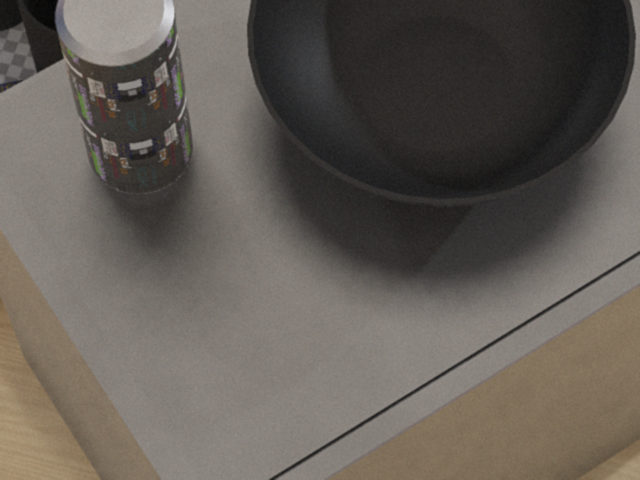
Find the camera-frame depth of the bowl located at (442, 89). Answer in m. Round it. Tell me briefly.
It's 1.01 m away.
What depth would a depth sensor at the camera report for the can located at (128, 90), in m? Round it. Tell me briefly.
It's 0.90 m away.
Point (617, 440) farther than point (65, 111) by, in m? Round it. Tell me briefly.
About 0.20 m further away.
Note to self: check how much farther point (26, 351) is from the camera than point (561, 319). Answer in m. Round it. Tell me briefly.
Depth difference is 0.28 m.
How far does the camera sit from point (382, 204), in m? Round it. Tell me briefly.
The camera is 0.99 m from point (382, 204).
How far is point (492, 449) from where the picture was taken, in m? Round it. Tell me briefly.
Roughly 1.06 m.
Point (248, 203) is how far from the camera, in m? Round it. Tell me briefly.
0.99 m from the camera.
